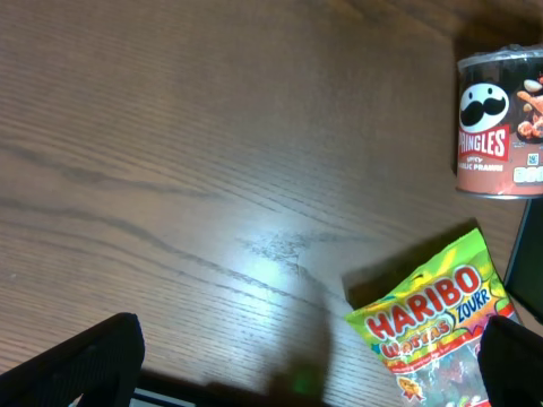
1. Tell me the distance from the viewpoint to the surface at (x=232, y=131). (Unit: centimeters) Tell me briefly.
Measured from the camera, the surface at (x=232, y=131) is 33.4 centimeters away.
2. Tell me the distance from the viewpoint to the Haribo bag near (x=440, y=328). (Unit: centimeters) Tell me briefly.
Measured from the camera, the Haribo bag near (x=440, y=328) is 31.1 centimeters away.
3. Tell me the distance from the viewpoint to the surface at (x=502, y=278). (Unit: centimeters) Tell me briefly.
Measured from the camera, the surface at (x=502, y=278) is 32.0 centimeters away.
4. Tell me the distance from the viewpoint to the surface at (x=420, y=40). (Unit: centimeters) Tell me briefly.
Measured from the camera, the surface at (x=420, y=40) is 29.5 centimeters away.
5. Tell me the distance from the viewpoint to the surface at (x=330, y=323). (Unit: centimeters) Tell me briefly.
Measured from the camera, the surface at (x=330, y=323) is 35.5 centimeters away.
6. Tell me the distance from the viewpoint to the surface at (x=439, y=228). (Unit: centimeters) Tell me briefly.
Measured from the camera, the surface at (x=439, y=228) is 32.1 centimeters away.
